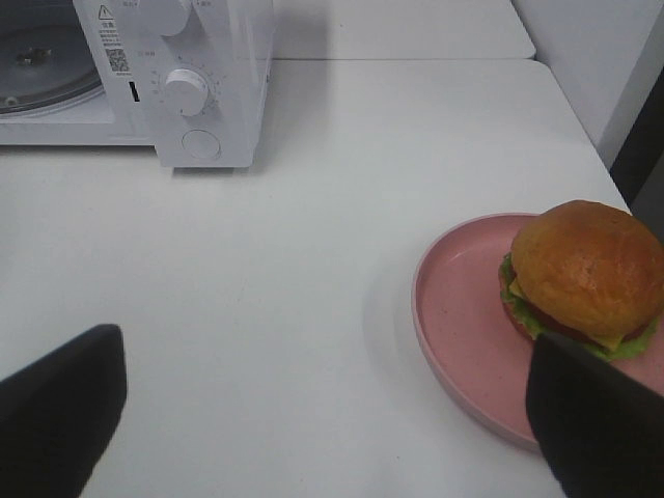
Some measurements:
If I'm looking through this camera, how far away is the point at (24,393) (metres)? 0.084 m
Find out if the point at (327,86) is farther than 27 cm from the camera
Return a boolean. True
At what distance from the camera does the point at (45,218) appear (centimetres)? 50.3 cm
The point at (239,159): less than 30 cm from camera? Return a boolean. False
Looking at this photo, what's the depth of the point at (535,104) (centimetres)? 60.7 cm
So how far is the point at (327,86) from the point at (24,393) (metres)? 0.599 m
